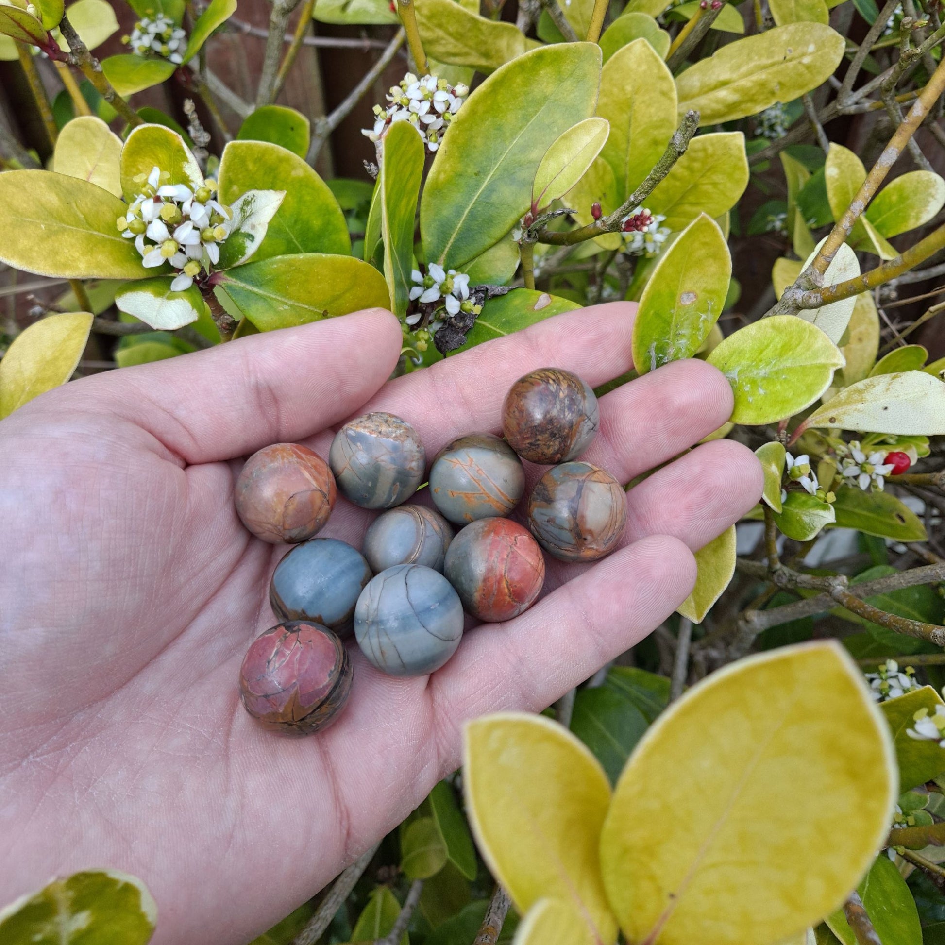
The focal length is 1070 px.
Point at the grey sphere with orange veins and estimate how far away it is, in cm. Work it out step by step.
Position in the image: (377, 460)
Opposite edges: (357, 417), (398, 505)
Apparent size = √((398 - 357)² + (505 - 417)²) = 97 px
True size ≈ 2.0 cm
Depth = focal length × true size / apparent size = 1070 × 2.0 / 97 = 22.1 cm
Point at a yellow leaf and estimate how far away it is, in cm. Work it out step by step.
Position in the image: (711, 576)
Opposite edges: (691, 620), (733, 525)
Apparent size = √((733 - 691)² + (620 - 525)²) = 104 px
True size ≈ 2.1 cm
Depth = focal length × true size / apparent size = 1070 × 2.1 / 104 = 21.6 cm
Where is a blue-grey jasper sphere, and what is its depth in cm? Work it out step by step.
Position in the image: (408, 620)
Opposite edges: (396, 675), (420, 564)
Apparent size = √((420 - 396)² + (675 - 564)²) = 114 px
True size ≈ 2.2 cm
Depth = focal length × true size / apparent size = 1070 × 2.2 / 114 = 20.6 cm
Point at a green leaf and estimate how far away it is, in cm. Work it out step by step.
Position in the image: (509, 154)
Opposite edges: (426, 260), (576, 42)
Apparent size = √((576 - 426)² + (260 - 42)²) = 265 px
True size ≈ 5.4 cm
Depth = focal length × true size / apparent size = 1070 × 5.4 / 265 = 21.8 cm
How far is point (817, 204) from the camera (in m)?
0.27
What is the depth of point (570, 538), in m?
0.22
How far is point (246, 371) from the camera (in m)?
0.22
